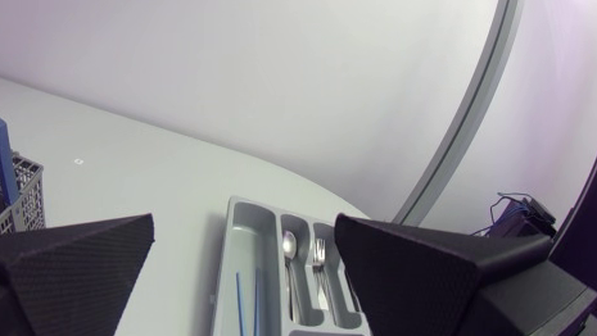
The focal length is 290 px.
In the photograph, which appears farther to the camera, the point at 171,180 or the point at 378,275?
the point at 171,180

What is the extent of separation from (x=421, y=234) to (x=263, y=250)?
17.64 inches

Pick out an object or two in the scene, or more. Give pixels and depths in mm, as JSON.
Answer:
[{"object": "organizer", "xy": [249, 232], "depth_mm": 521}]

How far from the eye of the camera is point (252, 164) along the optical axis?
75.8 centimetres

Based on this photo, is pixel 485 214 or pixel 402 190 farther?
pixel 485 214

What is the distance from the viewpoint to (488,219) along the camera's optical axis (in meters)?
1.16

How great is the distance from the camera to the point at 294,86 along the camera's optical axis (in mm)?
753

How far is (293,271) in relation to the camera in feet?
1.58

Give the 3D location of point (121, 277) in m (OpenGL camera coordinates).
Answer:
(-0.049, -0.033, -0.069)

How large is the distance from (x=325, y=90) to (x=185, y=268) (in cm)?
57.8

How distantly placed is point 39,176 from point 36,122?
392mm

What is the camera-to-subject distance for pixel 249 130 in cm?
79.0

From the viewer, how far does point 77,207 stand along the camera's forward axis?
1.206 feet

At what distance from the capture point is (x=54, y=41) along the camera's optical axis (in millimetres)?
541

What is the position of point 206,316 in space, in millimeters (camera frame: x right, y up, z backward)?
(-113, -199, -336)

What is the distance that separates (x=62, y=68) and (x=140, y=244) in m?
0.84

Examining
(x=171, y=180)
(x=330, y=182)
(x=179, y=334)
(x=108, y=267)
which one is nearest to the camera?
(x=108, y=267)

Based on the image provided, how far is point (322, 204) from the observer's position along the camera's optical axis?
73.2 centimetres
